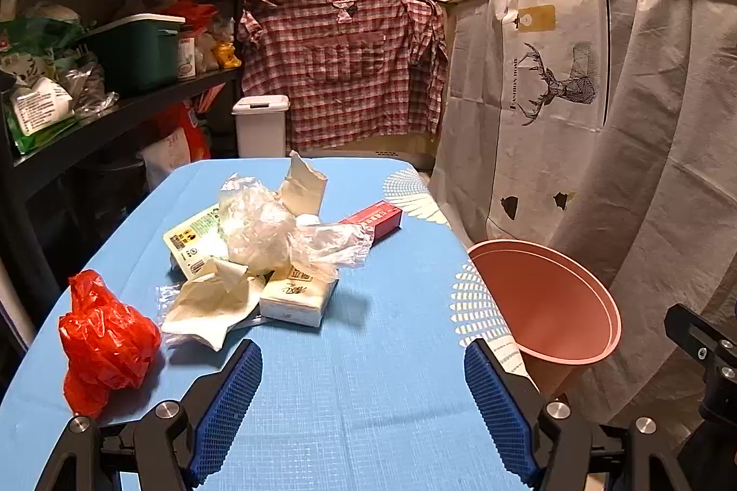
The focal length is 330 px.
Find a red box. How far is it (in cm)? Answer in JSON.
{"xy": [383, 217], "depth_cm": 39.8}
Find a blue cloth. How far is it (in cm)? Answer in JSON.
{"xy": [362, 484], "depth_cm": 16.9}
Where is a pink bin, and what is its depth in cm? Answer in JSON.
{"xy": [561, 315], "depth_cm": 47.5}
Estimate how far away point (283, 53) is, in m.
1.080
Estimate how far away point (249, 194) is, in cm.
32.5
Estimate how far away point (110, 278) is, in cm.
29.1
